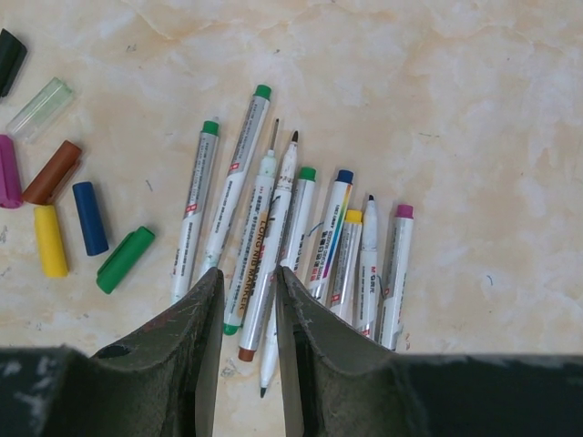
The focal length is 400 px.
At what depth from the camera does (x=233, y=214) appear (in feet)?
0.736

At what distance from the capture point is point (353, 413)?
0.052 meters

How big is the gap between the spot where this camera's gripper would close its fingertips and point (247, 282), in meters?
0.076

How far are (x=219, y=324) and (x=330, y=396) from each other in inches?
3.33

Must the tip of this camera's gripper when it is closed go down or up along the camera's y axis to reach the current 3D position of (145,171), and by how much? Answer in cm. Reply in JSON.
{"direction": "up", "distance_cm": 4.9}

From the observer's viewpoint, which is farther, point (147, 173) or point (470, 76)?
point (470, 76)

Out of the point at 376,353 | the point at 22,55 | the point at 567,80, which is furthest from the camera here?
the point at 567,80

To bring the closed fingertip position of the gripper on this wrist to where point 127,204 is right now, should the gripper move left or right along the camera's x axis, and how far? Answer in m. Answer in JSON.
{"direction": "left", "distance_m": 0.081}

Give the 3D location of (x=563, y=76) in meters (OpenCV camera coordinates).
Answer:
(0.167, -0.088, 0.255)

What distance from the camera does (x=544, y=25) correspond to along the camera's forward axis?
0.254 m

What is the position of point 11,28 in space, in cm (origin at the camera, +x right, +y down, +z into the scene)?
(-16.7, -11.3, 22.0)

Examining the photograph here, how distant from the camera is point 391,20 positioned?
0.244 metres

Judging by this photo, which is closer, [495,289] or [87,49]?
[87,49]

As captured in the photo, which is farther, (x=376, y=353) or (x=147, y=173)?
(x=147, y=173)

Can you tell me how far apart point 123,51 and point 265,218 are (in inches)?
5.17

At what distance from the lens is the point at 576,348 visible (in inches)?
9.86

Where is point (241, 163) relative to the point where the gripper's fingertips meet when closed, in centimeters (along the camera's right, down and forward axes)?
(-1.3, -5.3, 7.5)

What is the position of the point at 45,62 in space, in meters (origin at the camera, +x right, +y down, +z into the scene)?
(-0.147, -0.093, 0.222)

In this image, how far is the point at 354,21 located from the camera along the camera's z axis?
242 millimetres

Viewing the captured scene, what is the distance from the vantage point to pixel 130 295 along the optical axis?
22.3cm

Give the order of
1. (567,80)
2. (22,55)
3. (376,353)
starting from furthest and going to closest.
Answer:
(567,80)
(22,55)
(376,353)

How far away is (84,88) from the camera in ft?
0.735

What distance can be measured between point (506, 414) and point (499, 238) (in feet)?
0.787

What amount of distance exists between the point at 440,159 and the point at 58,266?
232mm

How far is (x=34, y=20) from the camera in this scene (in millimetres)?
222

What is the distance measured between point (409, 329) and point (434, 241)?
2.14 inches
